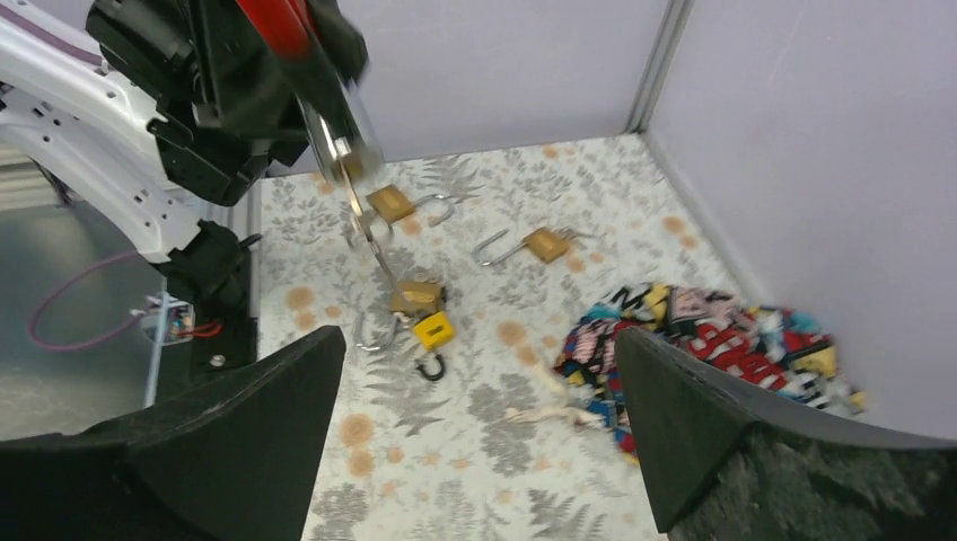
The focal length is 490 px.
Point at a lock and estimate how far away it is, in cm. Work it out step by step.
Position in the image: (546, 245)
Endpoints: (534, 231), (560, 256)
Apparent size = sqrt((560 - 534)^2 + (256 - 231)^2) = 36 px
Physical size ≈ 5.8 cm
Distance = focal length * physical size / apparent size = 490 * 5.8 / 36 = 78.9 cm
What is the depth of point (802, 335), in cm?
64.6
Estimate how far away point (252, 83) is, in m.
0.228
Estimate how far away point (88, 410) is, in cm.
58.0
